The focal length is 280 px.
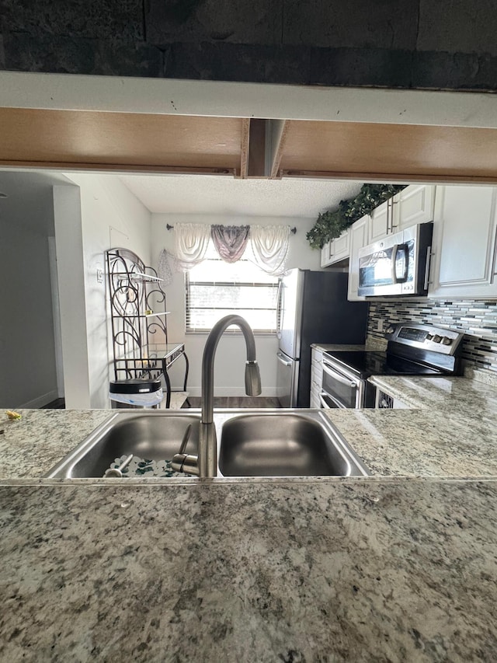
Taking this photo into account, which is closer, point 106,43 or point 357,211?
point 106,43

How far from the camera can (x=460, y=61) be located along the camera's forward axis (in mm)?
369

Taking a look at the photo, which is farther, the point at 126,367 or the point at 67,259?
the point at 126,367

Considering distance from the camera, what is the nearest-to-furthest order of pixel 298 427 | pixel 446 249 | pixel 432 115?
1. pixel 432 115
2. pixel 298 427
3. pixel 446 249

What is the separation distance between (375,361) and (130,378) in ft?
6.88

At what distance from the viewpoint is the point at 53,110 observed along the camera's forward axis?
0.51m

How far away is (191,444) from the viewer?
988 mm

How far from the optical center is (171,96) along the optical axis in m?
0.38

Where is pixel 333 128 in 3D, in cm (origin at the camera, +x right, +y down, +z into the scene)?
(17, -40, 55)

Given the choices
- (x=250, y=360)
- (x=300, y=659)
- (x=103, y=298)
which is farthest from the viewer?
(x=103, y=298)

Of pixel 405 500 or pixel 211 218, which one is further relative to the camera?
pixel 211 218

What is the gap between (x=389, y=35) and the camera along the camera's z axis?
0.36 meters

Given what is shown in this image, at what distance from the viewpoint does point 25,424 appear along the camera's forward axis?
0.87 metres

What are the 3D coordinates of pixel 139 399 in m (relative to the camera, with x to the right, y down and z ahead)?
(-0.90, 0.56, 2.27)

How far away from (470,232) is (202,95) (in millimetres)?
1488

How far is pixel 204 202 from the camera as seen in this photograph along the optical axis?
3174 mm

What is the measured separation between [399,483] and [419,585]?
7.9 inches

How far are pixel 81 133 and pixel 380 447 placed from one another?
1020 millimetres

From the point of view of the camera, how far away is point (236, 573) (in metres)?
0.35

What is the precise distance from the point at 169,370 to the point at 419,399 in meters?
3.23

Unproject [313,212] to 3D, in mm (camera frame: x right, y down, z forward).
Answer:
(811, -1487, 3461)

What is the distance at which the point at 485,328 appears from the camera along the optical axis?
155 cm

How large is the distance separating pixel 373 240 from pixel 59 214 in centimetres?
239
